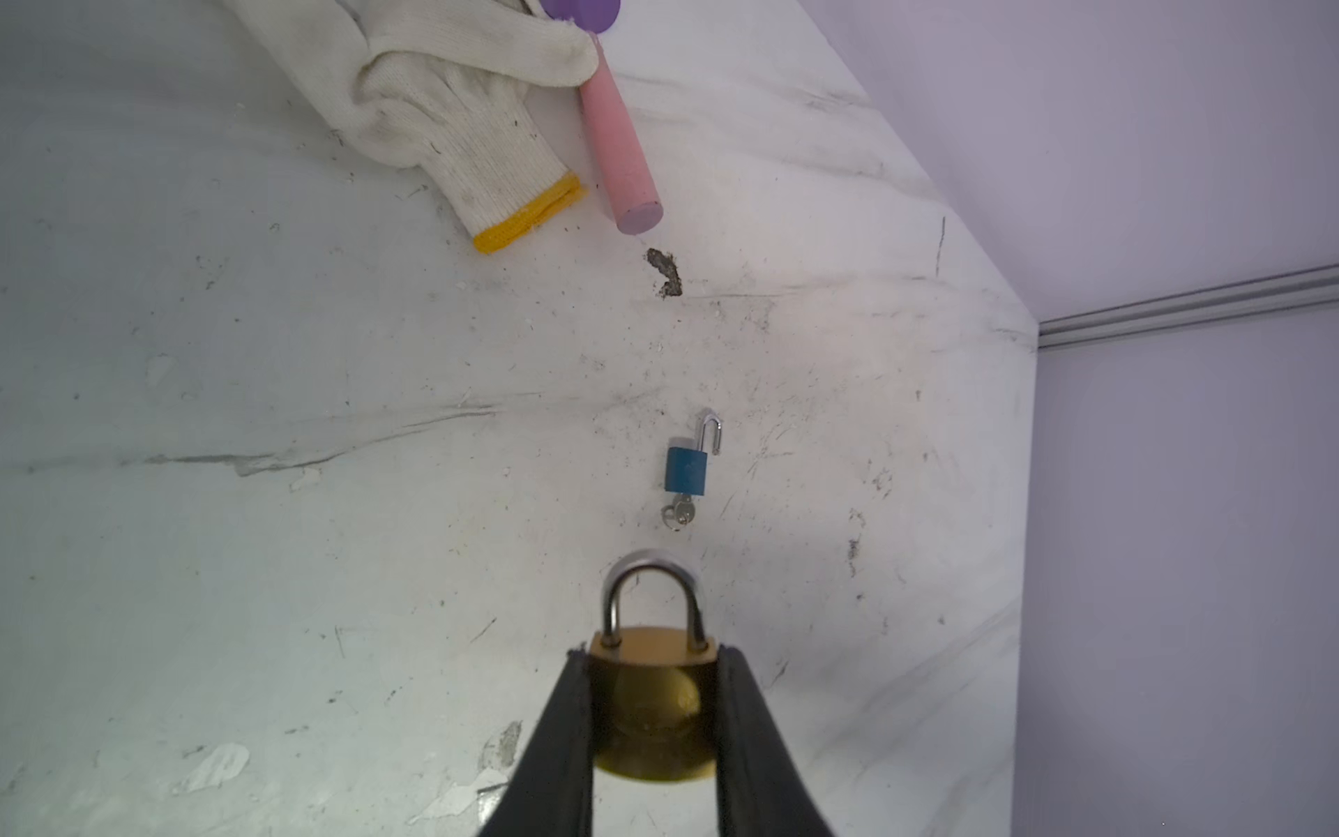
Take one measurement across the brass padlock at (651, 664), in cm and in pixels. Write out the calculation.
Physical size ≈ 2.3 cm
Opposite edges: (590, 664), (715, 666)
Size in pixels = √((715 - 590)² + (666 - 664)²) = 125 px
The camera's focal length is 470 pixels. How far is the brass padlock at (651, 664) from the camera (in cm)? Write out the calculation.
Depth = focal length · physical size / size in pixels = 470 · 2.3 / 125 = 8.6 cm
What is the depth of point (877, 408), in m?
0.412
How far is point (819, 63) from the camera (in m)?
0.399
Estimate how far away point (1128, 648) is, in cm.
52.4
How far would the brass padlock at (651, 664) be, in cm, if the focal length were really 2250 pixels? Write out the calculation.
Depth = focal length · physical size / size in pixels = 2250 · 2.3 / 125 = 41.4 cm
